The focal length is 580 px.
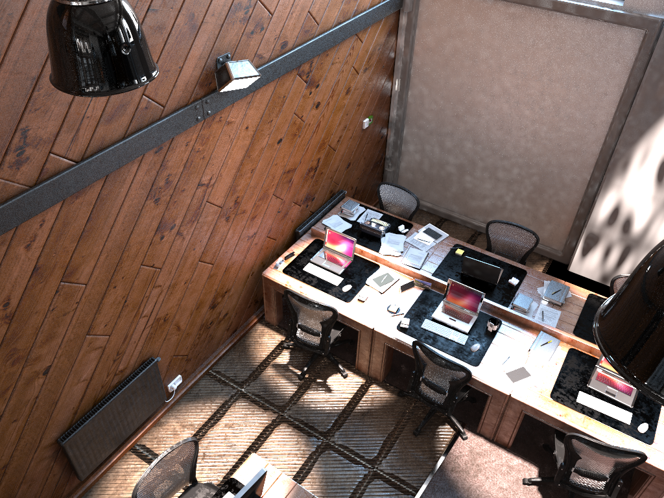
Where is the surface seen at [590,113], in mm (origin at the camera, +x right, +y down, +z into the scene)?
(2847, -1490, 6337)

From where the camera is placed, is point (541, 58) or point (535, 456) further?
point (541, 58)

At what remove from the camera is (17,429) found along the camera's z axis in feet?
13.6

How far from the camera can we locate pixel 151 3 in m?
3.75

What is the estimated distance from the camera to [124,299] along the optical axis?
4.59m

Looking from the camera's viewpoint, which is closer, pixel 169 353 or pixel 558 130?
pixel 169 353

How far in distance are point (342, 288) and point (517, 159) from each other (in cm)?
291

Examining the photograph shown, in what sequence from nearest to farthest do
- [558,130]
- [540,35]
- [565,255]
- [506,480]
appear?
[506,480] < [540,35] < [558,130] < [565,255]

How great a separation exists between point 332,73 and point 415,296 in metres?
2.48

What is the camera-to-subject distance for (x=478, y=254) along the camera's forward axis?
642 cm

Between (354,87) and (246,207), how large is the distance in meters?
2.04

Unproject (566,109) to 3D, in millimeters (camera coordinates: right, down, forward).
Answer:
(2631, -1569, 6455)

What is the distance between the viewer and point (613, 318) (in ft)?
4.78

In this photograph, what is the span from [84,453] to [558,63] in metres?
6.01

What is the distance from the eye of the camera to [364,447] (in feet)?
17.7

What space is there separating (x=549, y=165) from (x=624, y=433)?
334 centimetres

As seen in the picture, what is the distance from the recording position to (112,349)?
4.69 metres

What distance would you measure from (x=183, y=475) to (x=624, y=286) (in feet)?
12.8

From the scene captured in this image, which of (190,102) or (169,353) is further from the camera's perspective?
(169,353)

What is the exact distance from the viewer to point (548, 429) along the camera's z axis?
220 inches

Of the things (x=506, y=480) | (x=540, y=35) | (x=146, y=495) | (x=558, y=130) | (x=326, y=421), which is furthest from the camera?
(x=558, y=130)

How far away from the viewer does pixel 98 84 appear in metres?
2.32

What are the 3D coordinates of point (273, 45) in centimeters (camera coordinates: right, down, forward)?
(-51, -177, 500)
